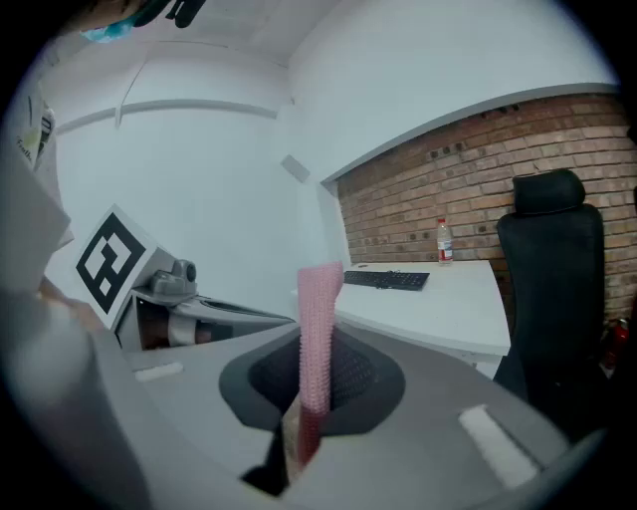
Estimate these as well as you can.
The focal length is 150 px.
Prompt: Tell me the distance from the viewpoint to pixel (340,308).
Response: Around 49.6 cm

Prompt: Now find how far pixel (370,313) is from pixel (303,274).
Response: Around 39.6 cm

Prompt: Which is further off, pixel (412,208) or pixel (370,313)?
Response: Pixel (412,208)

Prompt: How much distance separates the camera from pixel (321,271)?
Response: Around 9.5 cm

Prompt: How far from the camera would you say pixel (192,187) is?
Response: Around 73.4 cm

Prompt: Identify the one closer to the camera: pixel (383,136) or pixel (303,274).
Response: Pixel (303,274)

